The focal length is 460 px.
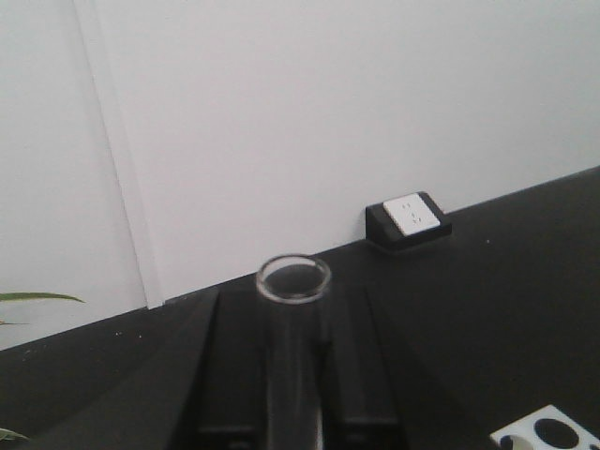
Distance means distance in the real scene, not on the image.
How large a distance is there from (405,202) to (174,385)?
91.1 centimetres

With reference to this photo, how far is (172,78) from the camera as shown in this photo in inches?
28.12

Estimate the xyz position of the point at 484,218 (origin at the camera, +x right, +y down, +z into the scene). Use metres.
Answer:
(0.411, 0.031, 0.986)

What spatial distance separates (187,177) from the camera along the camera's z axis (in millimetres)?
766

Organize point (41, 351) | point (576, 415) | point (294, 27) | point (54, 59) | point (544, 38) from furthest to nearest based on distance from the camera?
point (544, 38) > point (294, 27) > point (41, 351) > point (54, 59) > point (576, 415)

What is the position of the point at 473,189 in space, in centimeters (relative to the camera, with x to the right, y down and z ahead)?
(41.9, -3.3, 106.0)

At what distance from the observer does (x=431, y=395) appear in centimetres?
7.8

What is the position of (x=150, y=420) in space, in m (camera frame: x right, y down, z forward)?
(-0.020, 0.031, 0.068)

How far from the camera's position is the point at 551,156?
45.02 inches

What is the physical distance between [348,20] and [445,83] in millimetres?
261

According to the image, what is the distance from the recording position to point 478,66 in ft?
3.177

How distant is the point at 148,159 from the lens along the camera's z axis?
73.0 cm

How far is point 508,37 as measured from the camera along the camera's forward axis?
38.68 inches

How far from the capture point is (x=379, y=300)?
0.748m

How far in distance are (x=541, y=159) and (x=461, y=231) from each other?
1.181 ft

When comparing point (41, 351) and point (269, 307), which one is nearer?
point (269, 307)

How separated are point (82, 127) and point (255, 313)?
660 millimetres

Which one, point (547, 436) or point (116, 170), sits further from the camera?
point (116, 170)

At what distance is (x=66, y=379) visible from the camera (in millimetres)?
635

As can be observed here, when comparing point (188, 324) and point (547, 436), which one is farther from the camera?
point (547, 436)

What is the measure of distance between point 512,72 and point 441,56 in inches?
8.12

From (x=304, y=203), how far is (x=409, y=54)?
348 millimetres

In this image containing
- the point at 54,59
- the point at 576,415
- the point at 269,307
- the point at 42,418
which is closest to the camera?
the point at 269,307
